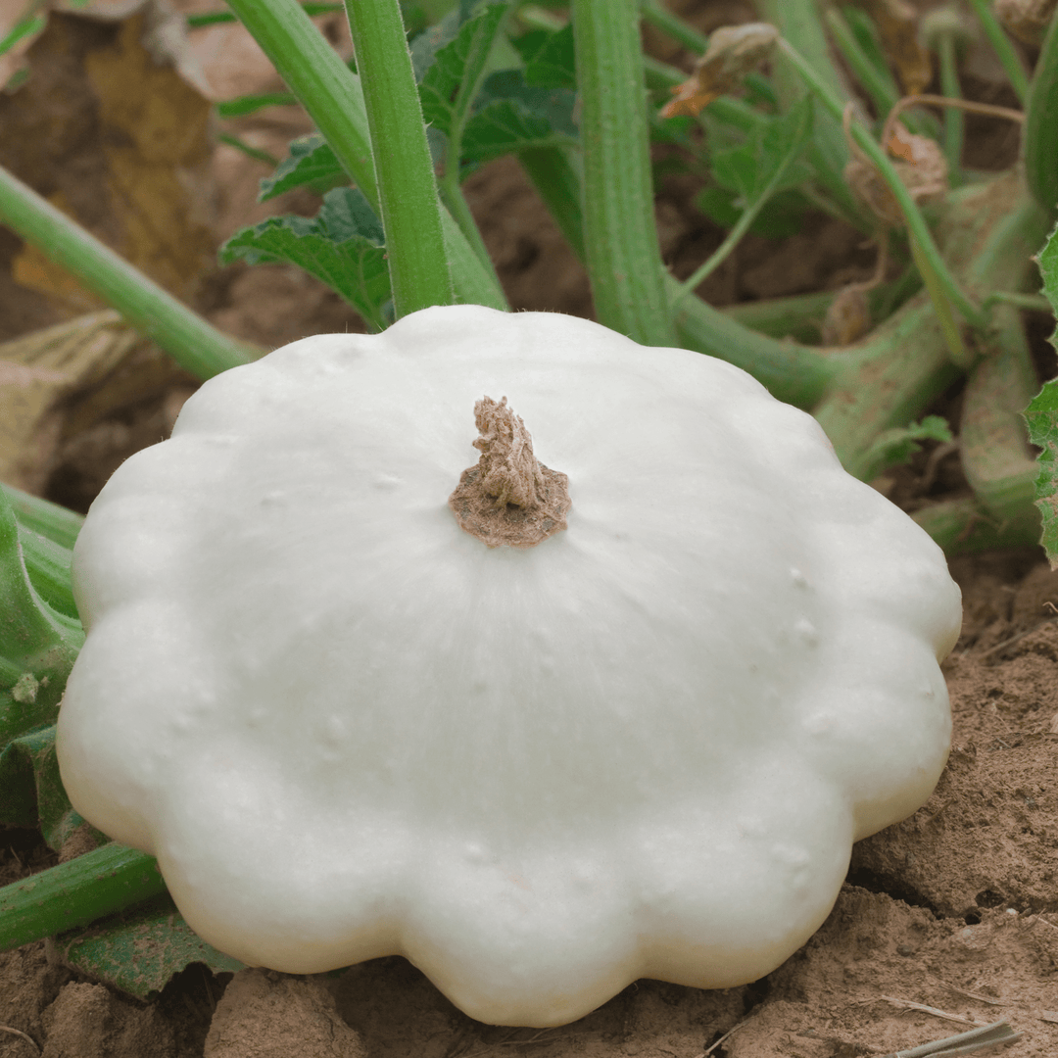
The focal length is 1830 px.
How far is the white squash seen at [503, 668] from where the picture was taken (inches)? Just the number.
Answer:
15.0
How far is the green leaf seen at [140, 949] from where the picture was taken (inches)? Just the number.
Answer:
16.7
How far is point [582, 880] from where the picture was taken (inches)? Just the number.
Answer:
14.9
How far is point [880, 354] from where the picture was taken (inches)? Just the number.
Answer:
22.3
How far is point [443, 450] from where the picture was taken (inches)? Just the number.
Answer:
15.9
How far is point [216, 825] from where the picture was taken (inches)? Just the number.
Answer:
15.0
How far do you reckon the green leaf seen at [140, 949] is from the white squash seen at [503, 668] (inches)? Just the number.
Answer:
4.6
